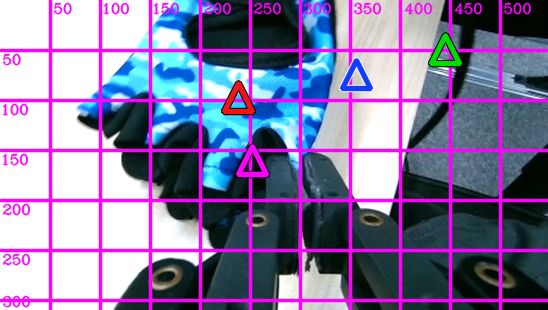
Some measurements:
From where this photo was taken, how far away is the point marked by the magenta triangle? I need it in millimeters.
85 millimetres
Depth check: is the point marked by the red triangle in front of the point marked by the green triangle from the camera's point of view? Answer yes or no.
yes
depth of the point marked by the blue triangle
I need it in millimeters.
185 millimetres
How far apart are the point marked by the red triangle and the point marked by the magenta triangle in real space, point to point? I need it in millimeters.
21 millimetres
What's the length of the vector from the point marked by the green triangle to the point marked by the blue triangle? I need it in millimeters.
1130 millimetres
